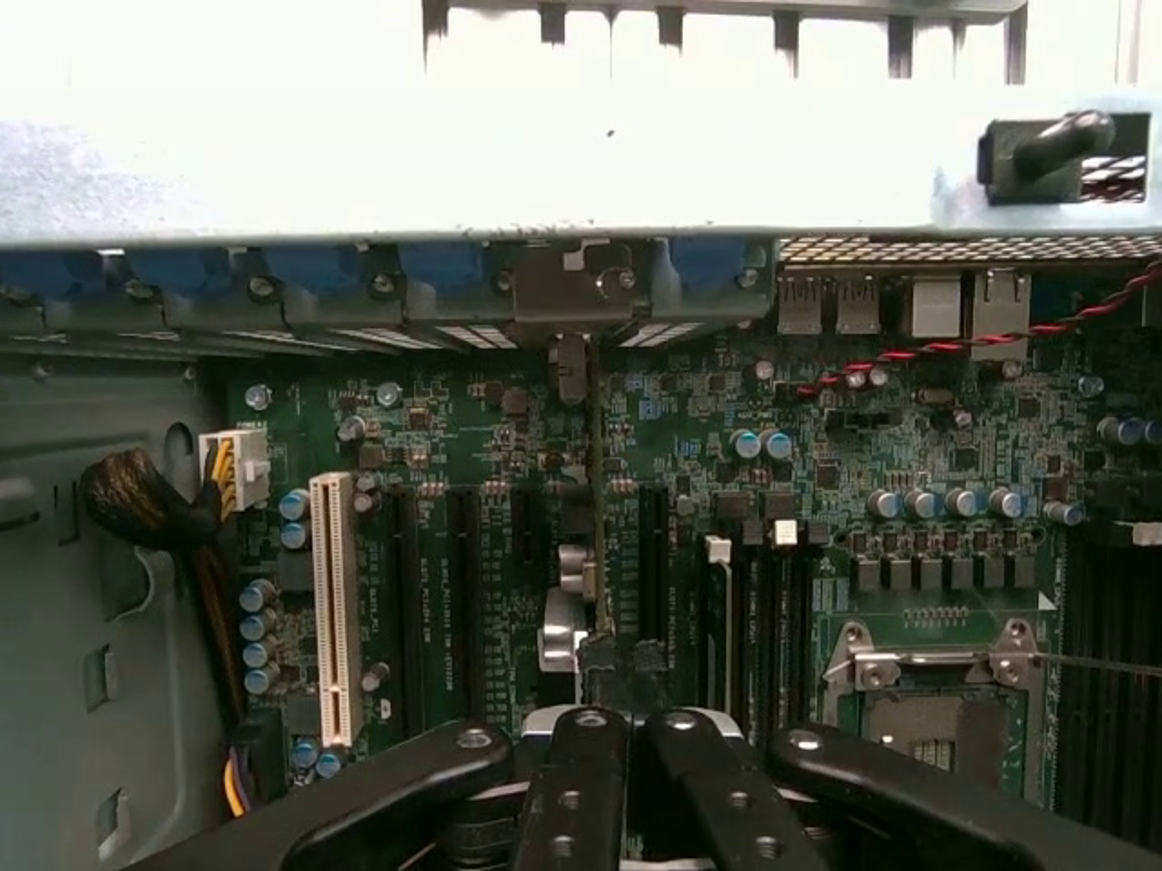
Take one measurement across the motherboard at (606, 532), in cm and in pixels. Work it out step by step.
Real size ≈ 27.5 cm
Endpoints: (238, 522), (1066, 546)
Size in the image = √((1066 − 238)² + (546 − 522)²) = 828 px
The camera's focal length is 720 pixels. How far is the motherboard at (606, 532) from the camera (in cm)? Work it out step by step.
Distance from the camera = focal length × real size / size in the image = 720 × 27.5 / 828 = 23.9 cm
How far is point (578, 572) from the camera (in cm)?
17.5
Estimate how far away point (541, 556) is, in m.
0.233
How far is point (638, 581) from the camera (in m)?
0.233
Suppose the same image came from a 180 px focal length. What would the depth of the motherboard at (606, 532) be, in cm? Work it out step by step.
Distance from the camera = focal length × real size / size in the image = 180 × 27.5 / 828 = 6.0 cm
